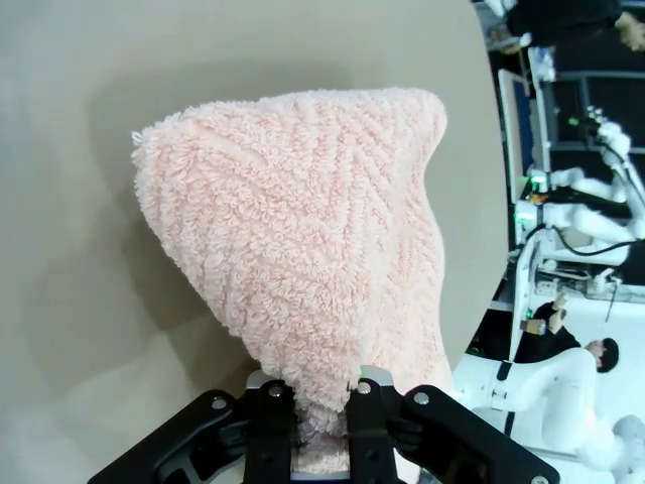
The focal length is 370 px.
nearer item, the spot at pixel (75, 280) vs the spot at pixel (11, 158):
the spot at pixel (11, 158)
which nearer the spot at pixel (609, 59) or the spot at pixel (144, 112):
the spot at pixel (144, 112)
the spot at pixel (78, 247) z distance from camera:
121 millimetres
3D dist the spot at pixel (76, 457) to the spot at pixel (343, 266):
143 millimetres
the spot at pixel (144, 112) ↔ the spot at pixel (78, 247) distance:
64 millimetres
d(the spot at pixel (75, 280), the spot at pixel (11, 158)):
54 millimetres
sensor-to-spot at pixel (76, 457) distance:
115 millimetres
